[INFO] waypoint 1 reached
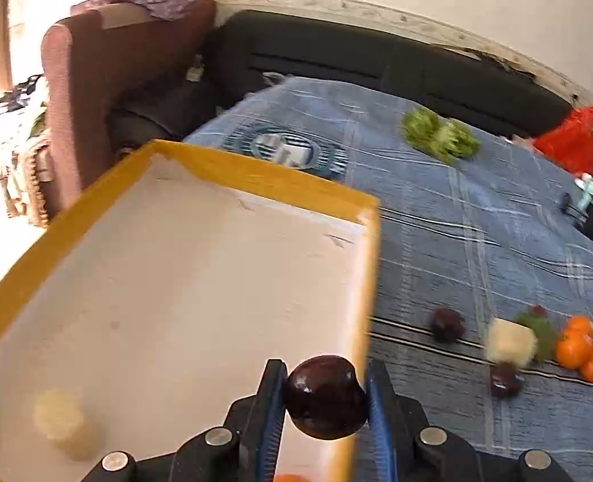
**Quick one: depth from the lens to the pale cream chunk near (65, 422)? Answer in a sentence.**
From the lens, the pale cream chunk near (65, 422) is about 12.4 centimeters away.

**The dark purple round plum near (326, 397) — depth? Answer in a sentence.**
The camera is separated from the dark purple round plum near (326, 397) by 9.8 centimeters.

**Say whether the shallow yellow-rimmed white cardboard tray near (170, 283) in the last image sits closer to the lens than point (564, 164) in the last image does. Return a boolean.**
true

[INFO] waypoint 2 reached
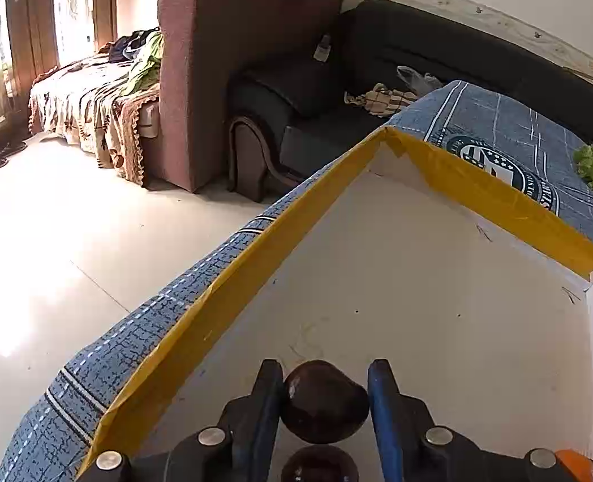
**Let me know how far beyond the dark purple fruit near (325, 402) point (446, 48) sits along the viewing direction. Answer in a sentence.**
Point (446, 48) is more remote from the camera than the dark purple fruit near (325, 402) by 114.0 centimeters.

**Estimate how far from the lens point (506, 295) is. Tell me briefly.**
The depth of point (506, 295) is 20.2 centimeters.

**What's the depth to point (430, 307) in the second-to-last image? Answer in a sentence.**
Point (430, 307) in the second-to-last image sits 26.7 centimeters from the camera.

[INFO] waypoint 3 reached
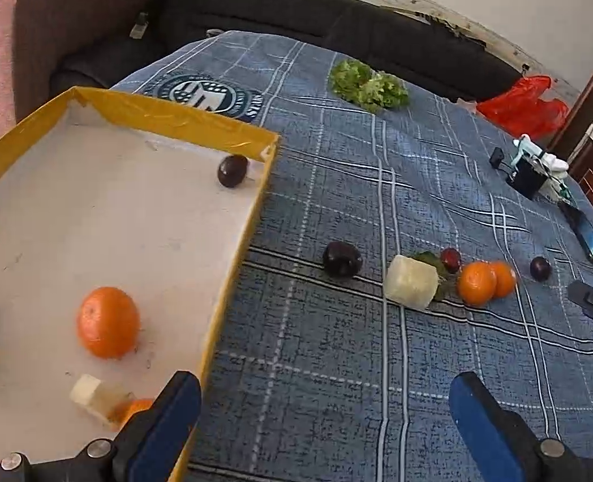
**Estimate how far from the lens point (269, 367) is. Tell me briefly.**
From the lens, point (269, 367) is about 19.3 centimeters away.

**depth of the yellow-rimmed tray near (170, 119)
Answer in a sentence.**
In camera coordinates, the yellow-rimmed tray near (170, 119) has a depth of 29.8 centimeters.

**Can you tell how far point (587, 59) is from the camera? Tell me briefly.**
The distance from the camera to point (587, 59) is 122.6 centimeters.

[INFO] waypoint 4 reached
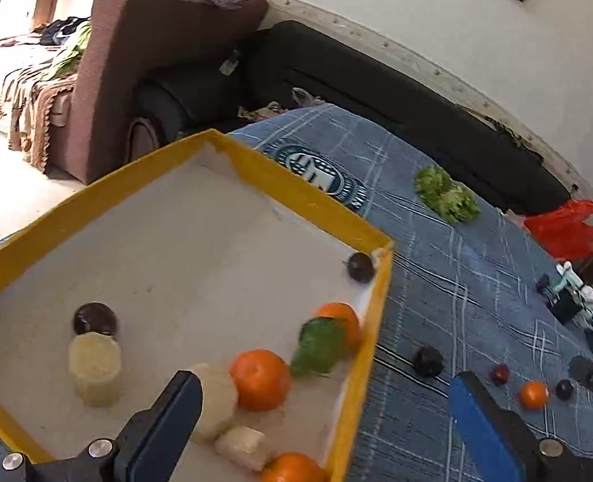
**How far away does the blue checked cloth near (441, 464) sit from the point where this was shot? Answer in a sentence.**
The camera's distance to the blue checked cloth near (441, 464) comes out to 21.0 centimeters.

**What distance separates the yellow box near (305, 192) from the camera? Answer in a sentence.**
Looking through the camera, the yellow box near (305, 192) is about 35.4 centimeters away.

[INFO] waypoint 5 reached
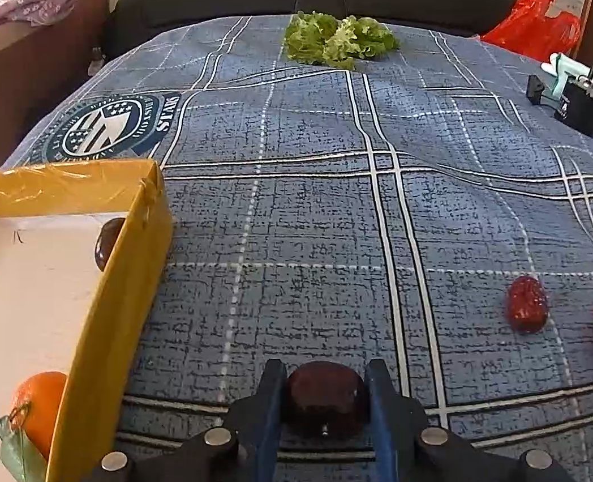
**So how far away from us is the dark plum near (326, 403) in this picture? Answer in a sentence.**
The camera is separated from the dark plum near (326, 403) by 9.7 centimeters.

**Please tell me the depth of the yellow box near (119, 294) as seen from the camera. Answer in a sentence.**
The distance between the lens and the yellow box near (119, 294) is 11.8 centimeters.

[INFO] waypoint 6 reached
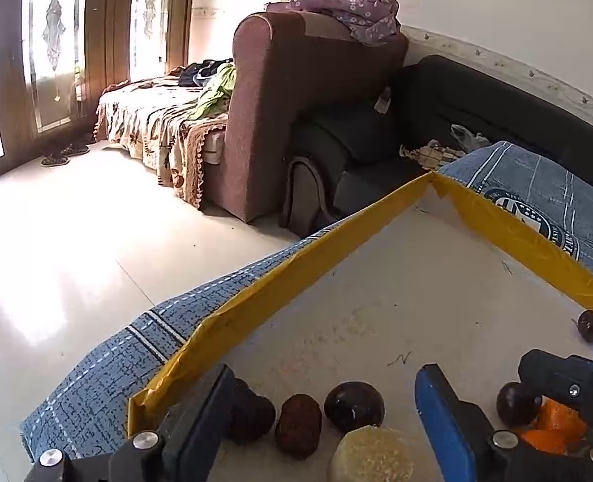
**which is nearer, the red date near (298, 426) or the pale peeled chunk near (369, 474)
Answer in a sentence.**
Between the red date near (298, 426) and the pale peeled chunk near (369, 474), the one more in the foreground is the pale peeled chunk.

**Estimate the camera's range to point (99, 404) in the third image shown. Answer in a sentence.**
Measured from the camera, point (99, 404) in the third image shown is 12.5 centimeters away.

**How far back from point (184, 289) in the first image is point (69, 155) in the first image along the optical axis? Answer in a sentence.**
How much farther point (69, 155) in the first image is than point (184, 289) in the first image from the camera: 88.1 centimeters.

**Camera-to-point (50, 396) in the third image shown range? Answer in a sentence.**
The distance from the camera to point (50, 396) in the third image shown is 13.7 centimeters.

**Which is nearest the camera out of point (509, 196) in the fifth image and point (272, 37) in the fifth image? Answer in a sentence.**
The nearer to the camera, of point (509, 196) in the fifth image and point (272, 37) in the fifth image, is point (509, 196) in the fifth image.

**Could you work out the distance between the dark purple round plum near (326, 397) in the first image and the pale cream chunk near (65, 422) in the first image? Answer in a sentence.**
The dark purple round plum near (326, 397) in the first image and the pale cream chunk near (65, 422) in the first image sit about 13.1 centimeters from each other.

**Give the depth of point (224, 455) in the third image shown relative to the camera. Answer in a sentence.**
From the lens, point (224, 455) in the third image shown is about 14.9 centimeters away.

